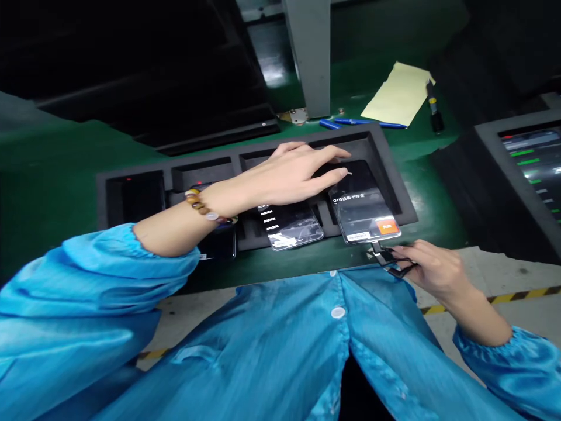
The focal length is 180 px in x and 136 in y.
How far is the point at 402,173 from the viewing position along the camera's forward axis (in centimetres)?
28.0

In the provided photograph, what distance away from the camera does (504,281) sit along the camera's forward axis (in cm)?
77.7

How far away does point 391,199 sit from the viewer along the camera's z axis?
0.779 ft

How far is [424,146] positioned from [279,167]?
0.274 meters

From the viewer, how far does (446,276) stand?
171 mm

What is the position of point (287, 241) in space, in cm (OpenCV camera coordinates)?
(1.1, 5.7, 25.8)

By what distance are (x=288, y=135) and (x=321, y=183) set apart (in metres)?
0.193

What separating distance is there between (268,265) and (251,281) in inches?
1.74

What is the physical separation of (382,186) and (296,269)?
0.712 ft

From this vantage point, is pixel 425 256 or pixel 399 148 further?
pixel 399 148

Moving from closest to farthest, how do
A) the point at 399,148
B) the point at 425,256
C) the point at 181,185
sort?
the point at 425,256 < the point at 399,148 < the point at 181,185

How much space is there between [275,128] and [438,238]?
36.7 centimetres

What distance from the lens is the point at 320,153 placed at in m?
0.216

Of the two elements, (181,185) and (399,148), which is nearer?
(399,148)

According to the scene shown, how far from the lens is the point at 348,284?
304 millimetres

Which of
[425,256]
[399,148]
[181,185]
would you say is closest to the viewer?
[425,256]

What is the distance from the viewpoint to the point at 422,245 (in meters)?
0.195

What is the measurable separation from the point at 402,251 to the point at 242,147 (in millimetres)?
319

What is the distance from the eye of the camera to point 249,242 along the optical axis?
0.286 m

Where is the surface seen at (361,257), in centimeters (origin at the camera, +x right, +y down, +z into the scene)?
(12.6, 9.7, 26.4)

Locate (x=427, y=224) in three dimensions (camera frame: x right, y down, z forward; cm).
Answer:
(23.4, 3.1, 25.0)

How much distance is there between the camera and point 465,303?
0.194 m

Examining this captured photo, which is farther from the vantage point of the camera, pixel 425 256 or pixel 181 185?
pixel 181 185
